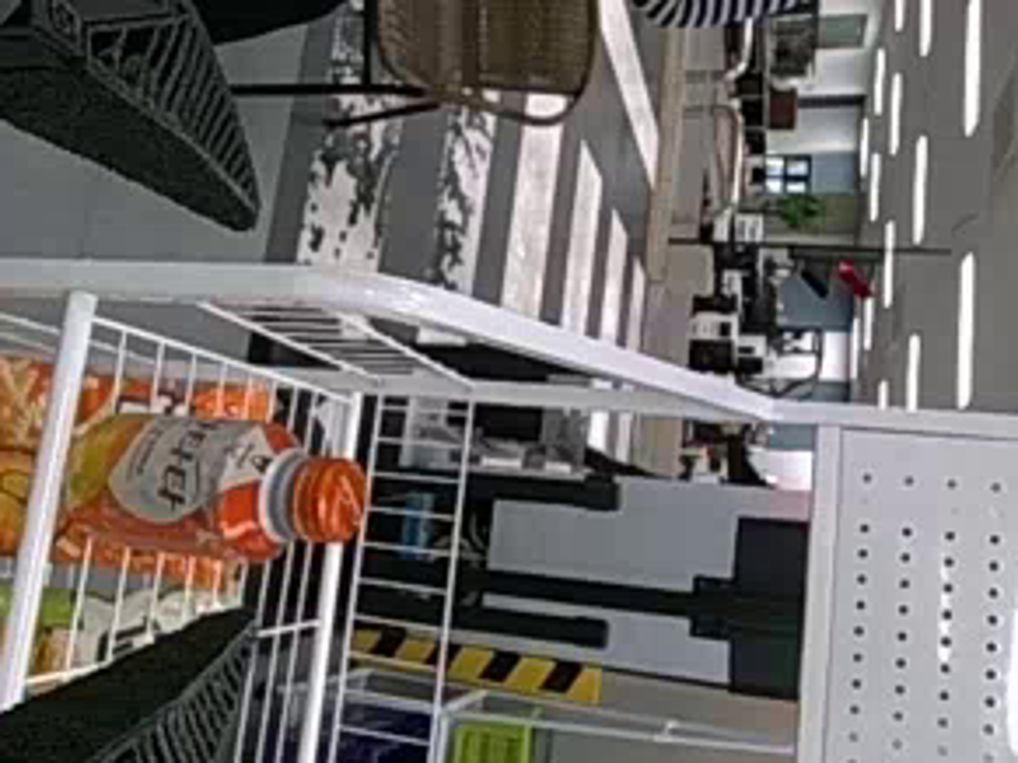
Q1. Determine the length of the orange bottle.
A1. 13.6 cm

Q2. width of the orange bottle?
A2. 6.0 cm

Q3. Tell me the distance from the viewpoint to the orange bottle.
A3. 32.2 cm

